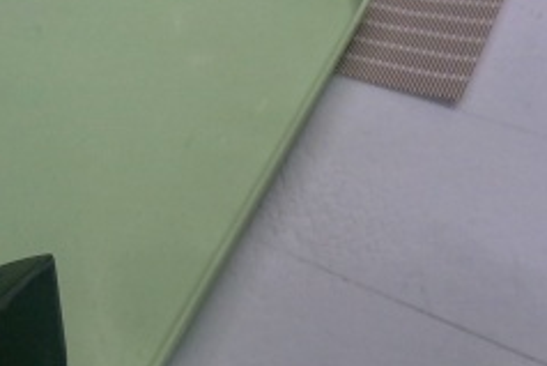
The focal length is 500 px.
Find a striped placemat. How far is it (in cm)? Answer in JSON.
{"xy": [435, 5], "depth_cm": 24.6}
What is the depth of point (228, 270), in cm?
19.3
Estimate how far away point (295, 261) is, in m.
0.192
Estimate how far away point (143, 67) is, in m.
0.248
